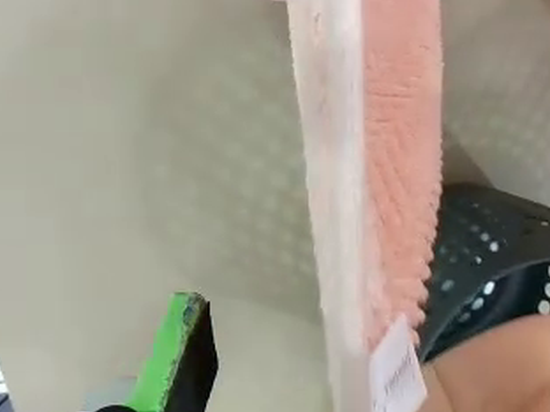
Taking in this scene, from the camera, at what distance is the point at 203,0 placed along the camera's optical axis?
1.618ft

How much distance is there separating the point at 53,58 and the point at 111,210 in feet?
0.444

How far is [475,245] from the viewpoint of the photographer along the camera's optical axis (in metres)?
0.443

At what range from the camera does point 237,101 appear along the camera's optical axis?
0.525 meters

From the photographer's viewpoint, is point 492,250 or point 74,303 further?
point 74,303

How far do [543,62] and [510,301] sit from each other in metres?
0.255

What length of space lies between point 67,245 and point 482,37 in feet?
1.364

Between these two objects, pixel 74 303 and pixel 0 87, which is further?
pixel 74 303

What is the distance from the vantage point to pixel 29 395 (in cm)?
57.6

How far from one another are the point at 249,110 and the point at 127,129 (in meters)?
0.103

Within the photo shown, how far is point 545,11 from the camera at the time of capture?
55.3 cm

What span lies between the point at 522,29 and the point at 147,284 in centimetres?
42.1

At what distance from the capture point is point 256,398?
627 millimetres

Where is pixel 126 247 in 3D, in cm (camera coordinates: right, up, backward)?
(-13.0, -3.7, -54.9)

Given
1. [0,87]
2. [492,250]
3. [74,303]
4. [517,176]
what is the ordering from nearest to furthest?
[492,250], [0,87], [74,303], [517,176]

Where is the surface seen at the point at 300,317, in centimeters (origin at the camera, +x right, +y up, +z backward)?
(2.3, -10.7, -60.6)

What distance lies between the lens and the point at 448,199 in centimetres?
55.6

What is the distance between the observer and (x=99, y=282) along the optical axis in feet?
1.818

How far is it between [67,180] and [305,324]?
0.259m

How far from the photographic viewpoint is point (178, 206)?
0.546 meters

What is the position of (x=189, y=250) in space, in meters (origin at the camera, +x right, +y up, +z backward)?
(-0.076, -0.040, -0.561)

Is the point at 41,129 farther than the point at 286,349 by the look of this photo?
No

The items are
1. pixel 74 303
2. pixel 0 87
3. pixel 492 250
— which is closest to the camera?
pixel 492 250
